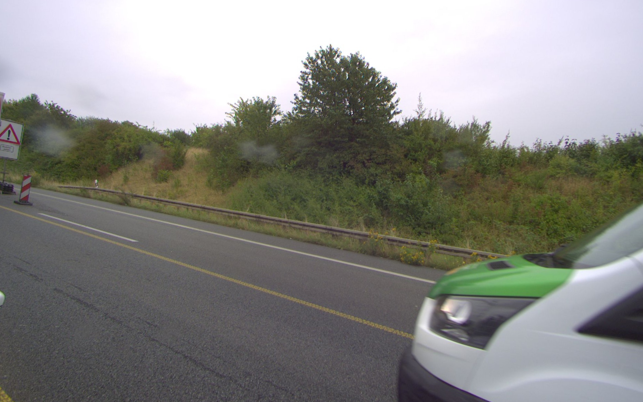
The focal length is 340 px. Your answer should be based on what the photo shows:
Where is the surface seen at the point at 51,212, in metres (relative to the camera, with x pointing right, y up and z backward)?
(-10.15, -0.41, -12.91)

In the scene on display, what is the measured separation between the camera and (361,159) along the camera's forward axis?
2044cm

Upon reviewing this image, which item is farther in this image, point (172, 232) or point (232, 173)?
point (232, 173)

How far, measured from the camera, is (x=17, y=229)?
8.30 meters

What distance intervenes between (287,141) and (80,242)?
2182 cm

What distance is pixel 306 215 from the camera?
1675cm

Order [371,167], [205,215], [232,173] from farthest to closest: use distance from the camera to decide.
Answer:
[232,173]
[371,167]
[205,215]

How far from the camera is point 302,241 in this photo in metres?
14.3

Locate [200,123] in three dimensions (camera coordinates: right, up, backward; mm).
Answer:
(-15974, 9825, -45423)

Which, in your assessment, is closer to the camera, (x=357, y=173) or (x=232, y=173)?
(x=357, y=173)

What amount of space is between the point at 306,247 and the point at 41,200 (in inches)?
566

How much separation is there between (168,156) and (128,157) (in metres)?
7.90

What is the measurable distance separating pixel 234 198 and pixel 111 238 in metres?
11.4

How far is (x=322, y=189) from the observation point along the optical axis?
21604mm

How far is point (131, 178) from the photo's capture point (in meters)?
32.1

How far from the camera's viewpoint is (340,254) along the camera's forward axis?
1154 cm

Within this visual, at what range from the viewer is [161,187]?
91.7ft

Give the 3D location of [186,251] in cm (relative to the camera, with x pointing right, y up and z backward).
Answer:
(-329, -119, -827)

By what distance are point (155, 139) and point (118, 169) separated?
5.08 m

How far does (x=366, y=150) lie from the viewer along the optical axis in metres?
20.9

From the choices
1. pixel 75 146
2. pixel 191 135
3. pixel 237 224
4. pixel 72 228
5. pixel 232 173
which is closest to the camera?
pixel 72 228

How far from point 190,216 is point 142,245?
10.4 m

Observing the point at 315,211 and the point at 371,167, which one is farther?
the point at 371,167
